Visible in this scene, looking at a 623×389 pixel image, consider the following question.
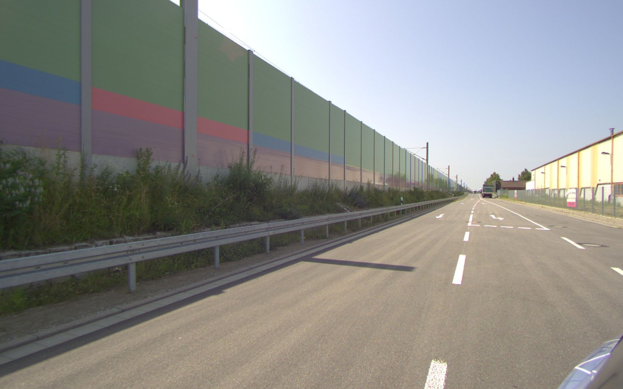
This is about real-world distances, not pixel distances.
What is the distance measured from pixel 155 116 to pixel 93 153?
212 cm

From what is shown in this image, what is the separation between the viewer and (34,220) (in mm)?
6031

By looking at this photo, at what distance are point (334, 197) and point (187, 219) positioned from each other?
39.2 ft

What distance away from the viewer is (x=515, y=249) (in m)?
9.20

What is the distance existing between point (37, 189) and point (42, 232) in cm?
73

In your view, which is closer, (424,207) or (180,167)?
(180,167)

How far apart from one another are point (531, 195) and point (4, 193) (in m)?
67.7

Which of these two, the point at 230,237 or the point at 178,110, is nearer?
the point at 230,237

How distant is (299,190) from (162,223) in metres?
9.59

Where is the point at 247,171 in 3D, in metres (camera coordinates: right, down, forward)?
(-2.15, -0.74, 11.70)

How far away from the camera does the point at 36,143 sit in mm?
6946

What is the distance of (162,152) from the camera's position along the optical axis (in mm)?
9862

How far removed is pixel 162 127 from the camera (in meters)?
9.87

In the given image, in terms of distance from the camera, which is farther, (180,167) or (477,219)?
(477,219)

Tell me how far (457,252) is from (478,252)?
49cm

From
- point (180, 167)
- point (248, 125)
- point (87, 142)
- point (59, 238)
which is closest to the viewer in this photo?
point (59, 238)

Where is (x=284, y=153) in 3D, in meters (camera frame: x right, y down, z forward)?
(-1.24, -1.80, 16.15)

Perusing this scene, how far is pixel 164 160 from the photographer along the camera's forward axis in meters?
9.94

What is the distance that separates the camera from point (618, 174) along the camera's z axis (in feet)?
137

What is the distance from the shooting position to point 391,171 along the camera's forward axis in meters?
35.9

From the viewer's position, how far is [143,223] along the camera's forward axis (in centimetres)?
786

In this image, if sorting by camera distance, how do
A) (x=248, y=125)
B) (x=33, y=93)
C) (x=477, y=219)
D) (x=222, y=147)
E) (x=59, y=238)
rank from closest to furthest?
(x=59, y=238) → (x=33, y=93) → (x=222, y=147) → (x=248, y=125) → (x=477, y=219)

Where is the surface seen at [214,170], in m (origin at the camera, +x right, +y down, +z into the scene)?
(-3.30, -0.78, 11.77)
